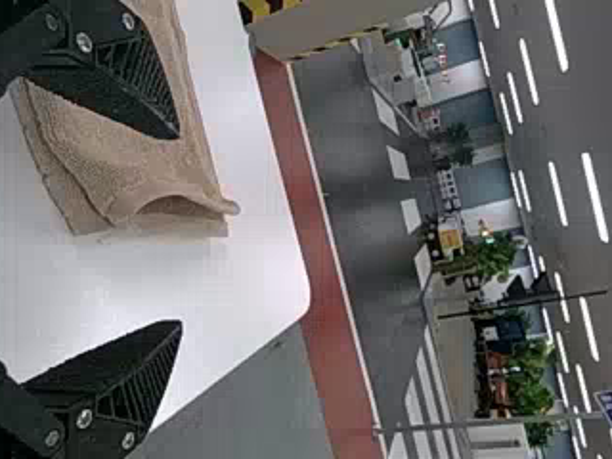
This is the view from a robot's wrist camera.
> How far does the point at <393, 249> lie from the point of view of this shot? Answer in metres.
5.391 m.
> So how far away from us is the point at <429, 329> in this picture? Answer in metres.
6.509 m.
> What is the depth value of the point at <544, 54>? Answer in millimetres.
6459 mm.
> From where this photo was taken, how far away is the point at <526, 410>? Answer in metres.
9.487 m.
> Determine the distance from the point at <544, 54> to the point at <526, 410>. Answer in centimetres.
793.3 cm.
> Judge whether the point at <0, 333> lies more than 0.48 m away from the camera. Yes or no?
No.
